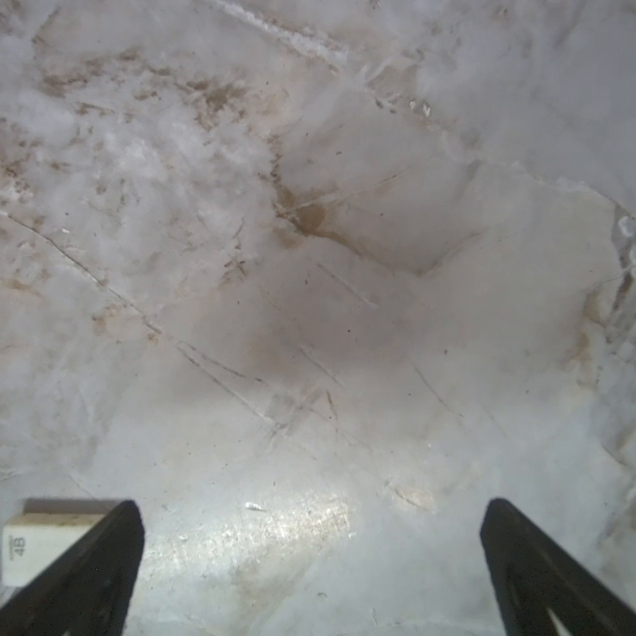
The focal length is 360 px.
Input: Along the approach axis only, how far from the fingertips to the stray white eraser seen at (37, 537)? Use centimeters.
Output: 2.8 cm
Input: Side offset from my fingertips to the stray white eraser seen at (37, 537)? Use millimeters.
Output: left: 113 mm
